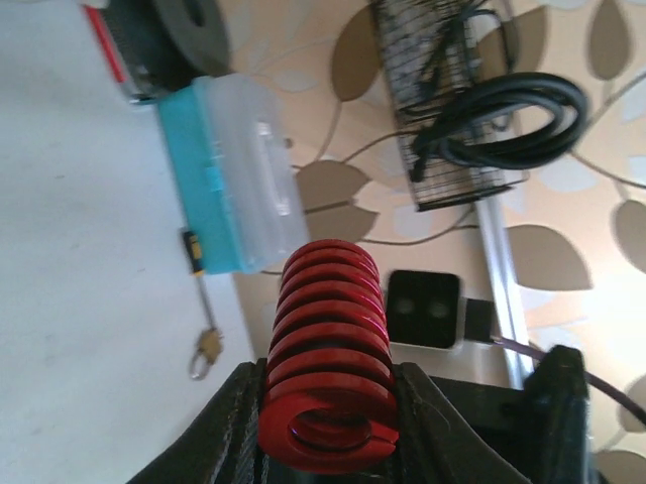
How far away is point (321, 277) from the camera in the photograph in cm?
10.6

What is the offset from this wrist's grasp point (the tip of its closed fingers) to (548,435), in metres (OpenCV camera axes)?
(0.065, 0.023, 0.021)

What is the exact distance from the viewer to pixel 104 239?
0.404 m

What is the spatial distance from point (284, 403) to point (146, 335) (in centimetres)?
41.5

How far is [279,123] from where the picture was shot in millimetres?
597

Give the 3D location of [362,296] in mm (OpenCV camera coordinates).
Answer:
(8, 13, 99)

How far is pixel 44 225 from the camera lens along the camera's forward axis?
0.342m

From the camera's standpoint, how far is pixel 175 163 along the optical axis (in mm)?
535

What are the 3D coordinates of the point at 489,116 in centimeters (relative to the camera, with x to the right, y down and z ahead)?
(17.2, -14.1, 42.2)

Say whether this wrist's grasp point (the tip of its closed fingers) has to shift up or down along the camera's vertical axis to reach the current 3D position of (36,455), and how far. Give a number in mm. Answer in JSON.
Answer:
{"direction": "down", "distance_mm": 128}

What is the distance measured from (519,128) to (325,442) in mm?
555

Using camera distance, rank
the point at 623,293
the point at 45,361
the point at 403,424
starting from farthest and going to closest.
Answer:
the point at 623,293, the point at 45,361, the point at 403,424

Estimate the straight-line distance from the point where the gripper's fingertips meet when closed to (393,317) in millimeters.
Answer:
79

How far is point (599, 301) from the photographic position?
0.576m

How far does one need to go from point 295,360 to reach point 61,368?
1.134ft

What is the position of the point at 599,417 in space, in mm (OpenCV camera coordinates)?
(422, 268, 609)

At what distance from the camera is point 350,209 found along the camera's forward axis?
63.5 cm

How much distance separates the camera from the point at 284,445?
0.081 m

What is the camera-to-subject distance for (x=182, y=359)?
48.4cm

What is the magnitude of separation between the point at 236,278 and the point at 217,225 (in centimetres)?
14.9

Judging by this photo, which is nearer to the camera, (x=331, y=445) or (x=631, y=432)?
(x=331, y=445)

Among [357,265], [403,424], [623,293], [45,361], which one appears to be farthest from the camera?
[623,293]

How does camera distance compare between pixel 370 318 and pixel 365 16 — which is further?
pixel 365 16

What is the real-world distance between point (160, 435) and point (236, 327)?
212 millimetres

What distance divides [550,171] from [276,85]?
0.439 metres

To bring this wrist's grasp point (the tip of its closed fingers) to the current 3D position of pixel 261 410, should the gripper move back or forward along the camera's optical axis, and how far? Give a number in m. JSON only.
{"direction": "back", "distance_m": 0.019}
